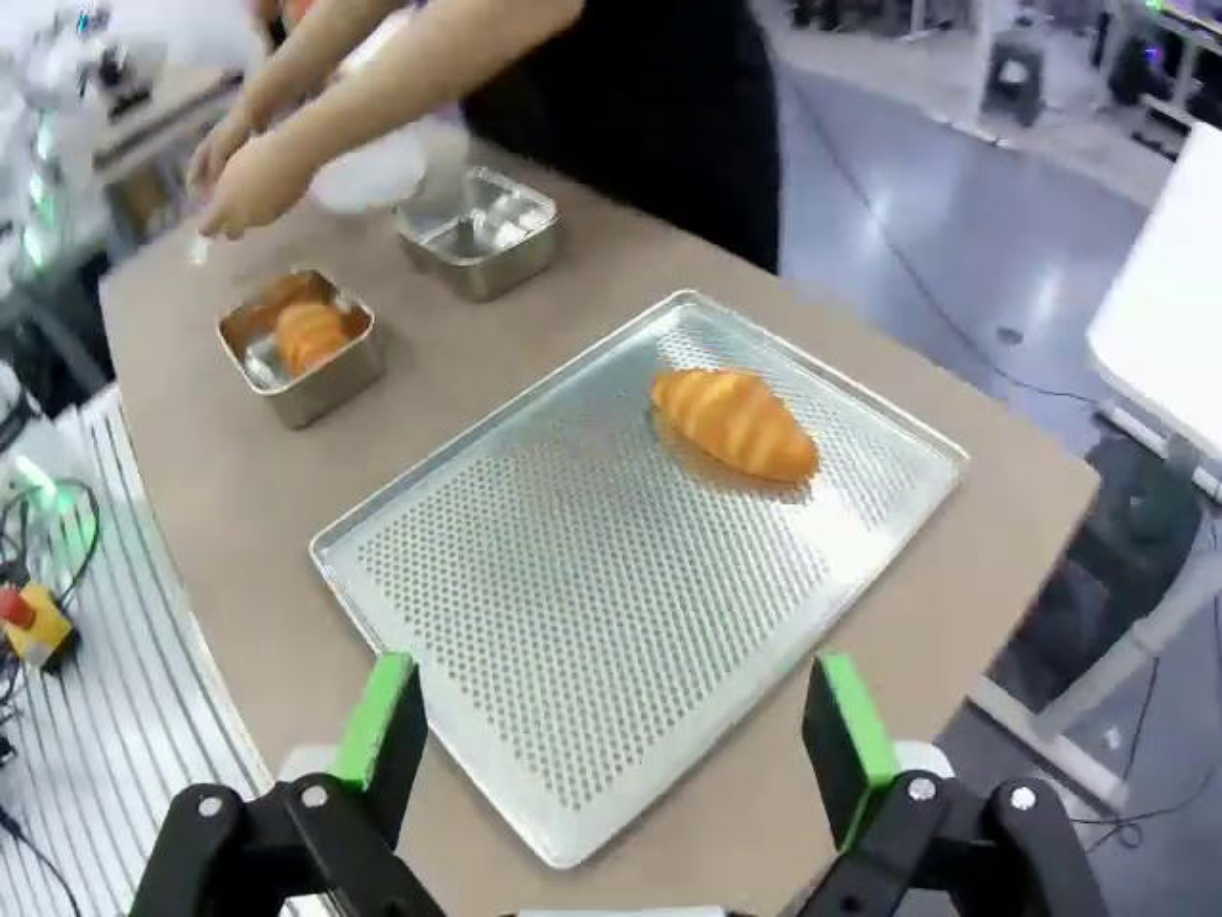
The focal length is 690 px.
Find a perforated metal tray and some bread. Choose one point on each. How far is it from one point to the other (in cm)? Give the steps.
Perforated metal tray: at (596, 591), depth ≈ 45.3 cm
Bread: at (722, 409), depth ≈ 48.1 cm
Gap in the image plane ≈ 15.1 cm
Depth gap = 48.1 - 45.3 = 2.8 cm
Total distance = √(gap in the image plane² + depth gap²) = √(15.1² + 2.8²) = 15.4 cm
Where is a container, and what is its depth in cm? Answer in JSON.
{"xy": [298, 400], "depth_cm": 55.6}
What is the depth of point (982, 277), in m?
2.021
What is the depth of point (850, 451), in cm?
50.3
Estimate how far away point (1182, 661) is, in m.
1.104
